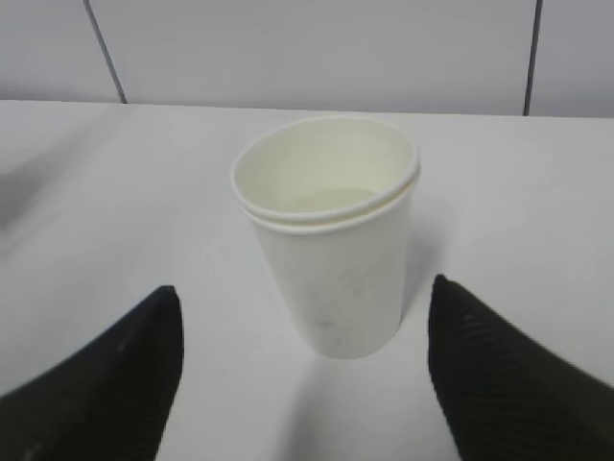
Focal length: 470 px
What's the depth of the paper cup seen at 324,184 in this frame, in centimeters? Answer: about 22.5 cm
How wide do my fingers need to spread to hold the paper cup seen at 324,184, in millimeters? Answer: about 58 mm
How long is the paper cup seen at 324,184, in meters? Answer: about 0.103 m
